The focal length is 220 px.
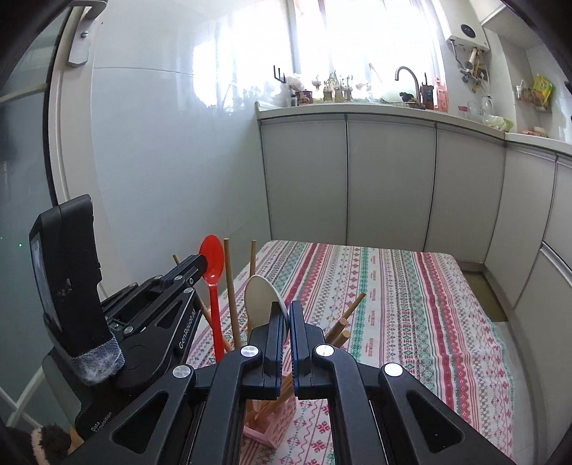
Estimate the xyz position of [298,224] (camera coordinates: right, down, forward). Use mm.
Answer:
(56, -139, 1121)

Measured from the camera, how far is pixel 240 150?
2.687ft

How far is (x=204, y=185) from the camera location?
0.656 meters

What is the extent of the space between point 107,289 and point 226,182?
59.4 centimetres

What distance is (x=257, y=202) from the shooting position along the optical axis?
101.4 centimetres

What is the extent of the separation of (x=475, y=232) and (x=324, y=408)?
1099 mm

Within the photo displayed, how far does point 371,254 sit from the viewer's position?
58.7cm

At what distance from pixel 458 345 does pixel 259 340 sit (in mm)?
401

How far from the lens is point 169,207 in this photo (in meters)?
0.531

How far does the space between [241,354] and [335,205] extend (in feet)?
3.266

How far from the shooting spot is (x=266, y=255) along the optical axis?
2.062ft

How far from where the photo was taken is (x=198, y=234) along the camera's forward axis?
0.663 m

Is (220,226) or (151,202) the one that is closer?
(151,202)

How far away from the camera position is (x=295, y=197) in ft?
3.467

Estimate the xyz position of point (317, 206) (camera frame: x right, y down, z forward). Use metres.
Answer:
(0.144, -0.219, 1.039)

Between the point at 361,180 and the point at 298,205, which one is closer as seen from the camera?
the point at 361,180

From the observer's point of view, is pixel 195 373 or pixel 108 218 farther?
pixel 108 218
